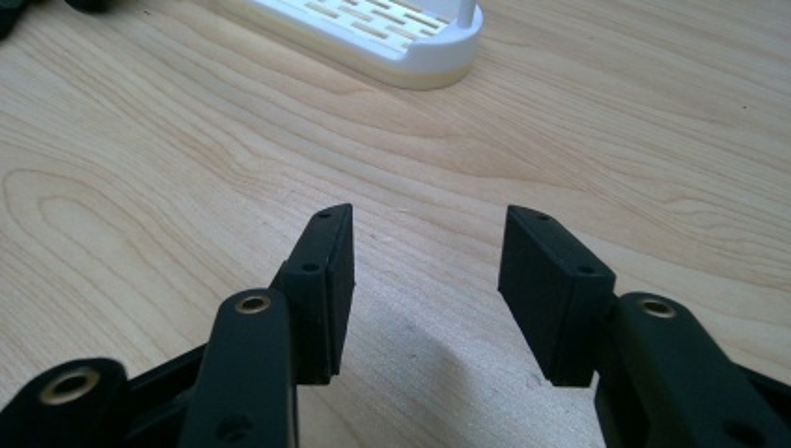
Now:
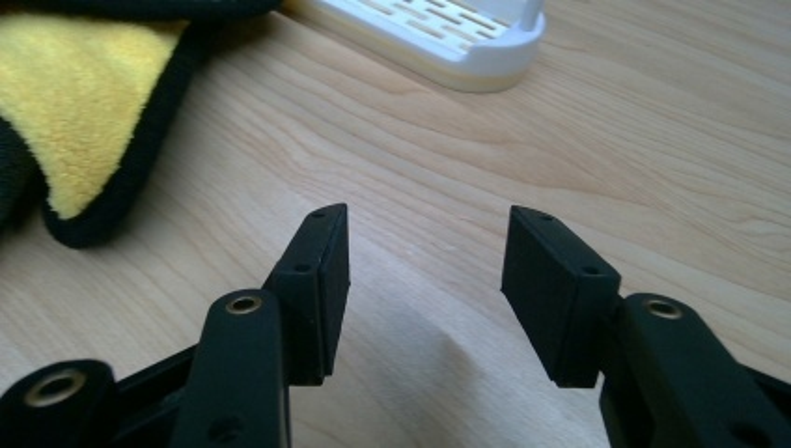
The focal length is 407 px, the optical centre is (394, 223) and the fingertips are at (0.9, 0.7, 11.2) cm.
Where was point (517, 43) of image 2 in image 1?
[455, 40]
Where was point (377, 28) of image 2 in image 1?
[321, 31]
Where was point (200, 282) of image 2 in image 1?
[140, 284]
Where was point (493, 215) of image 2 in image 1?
[431, 206]
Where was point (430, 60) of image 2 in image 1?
[373, 60]
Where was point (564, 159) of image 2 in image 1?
[504, 150]
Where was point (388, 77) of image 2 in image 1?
[334, 78]
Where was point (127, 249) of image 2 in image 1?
[65, 252]
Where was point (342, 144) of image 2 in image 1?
[285, 145]
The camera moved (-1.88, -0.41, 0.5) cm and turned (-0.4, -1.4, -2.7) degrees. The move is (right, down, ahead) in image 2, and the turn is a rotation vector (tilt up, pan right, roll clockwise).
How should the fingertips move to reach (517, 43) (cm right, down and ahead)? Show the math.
Match in image 1: (455, 40)
Lens distortion: small
With the camera's turn undone = (455, 40) rotated by (0.4, 1.4, 2.7) degrees = (474, 39)
Shift in x = 474 − 517 = -43 px
Pixels from centre = 474 − 394 = 80 px
Depth = (focal length × move right − pixels from centre × move ahead) ÷ shift = (407 × (-1.88) − 80 × 0.5) ÷ (-43) = (-765.16 − 40) ÷ (-43) = -805.16 ÷ (-43) = 18.7 cm
Right of the camera = (x − centre x) × depth ÷ focal length = (517 − 394) × 18.7 ÷ 407 = 5.7 cm
Down from the camera = (y − centre y) × depth ÷ focal length = (43 − 223) × 18.7 ÷ 407 = -8.3 cm
From the fingertips = (right, down, depth) − fingertips = (5.7, -8.3, 18.7) − (0.9, 0.7, 11.2) = (4.8, -9.0, 7.5) cm
Would closing now pinch that exact spot? no
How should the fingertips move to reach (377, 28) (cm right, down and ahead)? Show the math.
Match in image 1: (321, 31)
Lens distortion: small
With the camera's turn undone = (321, 31) rotated by (0.4, 1.4, 2.7) degrees = (340, 25)
Shift in x = 340 − 377 = -37 px
Pixels from centre = 340 − 394 = -54 px
Depth = (focal length × move right − pixels from centre × move ahead) ÷ shift = (407 × (-1.88) − (-54) × 0.5) ÷ (-37) = (-765.16 − (-27)) ÷ (-37) = -738.16 ÷ (-37) = 20.0 cm
Right of the camera = (x − centre x) × depth ÷ focal length = (377 − 394) × 20.0 ÷ 407 = -0.8 cm
Down from the camera = (y − centre y) × depth ÷ focal length = (28 − 223) × 20.0 ÷ 407 = -9.6 cm
From the fingertips = (right, down, depth) − fingertips = (-0.8, -9.6, 20.0) − (0.9, 0.7, 11.2) = (-1.7, -10.3, 8.8) cm
Would closing now pinch that exact spot? no
